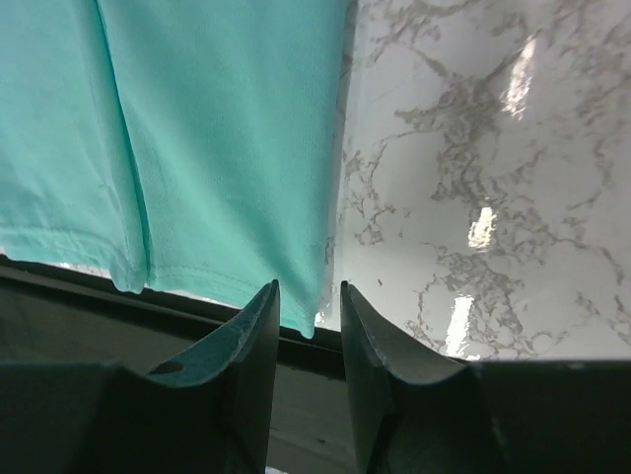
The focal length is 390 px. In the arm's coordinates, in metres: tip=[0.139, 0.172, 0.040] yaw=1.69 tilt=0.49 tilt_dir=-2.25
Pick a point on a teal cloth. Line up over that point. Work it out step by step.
Teal cloth: at (168, 125)
Spot straight below the gripper: (334, 249)
Offset right in the picture ≈ -0.078 m
Offset up in the picture ≈ 0.051 m
Picture right, in the arm's axes = (cos(yaw), sin(yaw)) = (cos(1.69), sin(1.69)) = (-0.119, 0.993)
Picture up, in the arm's axes = (-sin(yaw), cos(yaw)) = (-0.993, -0.119)
Move = offset right * picture right + offset up * picture up = -0.078 * (-0.119, 0.993) + 0.051 * (-0.993, -0.119) = (-0.041, -0.084) m
Goal = tip + move = (0.139, 0.172) + (-0.041, -0.084) = (0.098, 0.088) m
Length of the move = sqrt((-0.041)^2 + (-0.084)^2) = 0.093 m
Lined up to begin with (within 0.02 m)? 0.093 >= 0.02, so no
